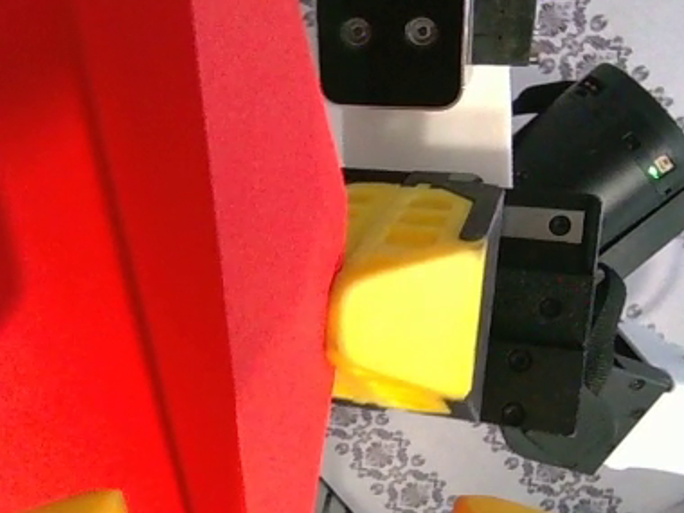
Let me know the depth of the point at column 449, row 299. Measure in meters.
0.142 meters

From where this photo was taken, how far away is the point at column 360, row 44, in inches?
7.9 inches

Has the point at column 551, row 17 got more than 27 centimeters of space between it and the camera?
yes

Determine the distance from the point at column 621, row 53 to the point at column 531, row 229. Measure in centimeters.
51.6 centimeters

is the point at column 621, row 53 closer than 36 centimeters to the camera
no

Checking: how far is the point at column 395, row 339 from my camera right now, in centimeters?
13.7 centimeters

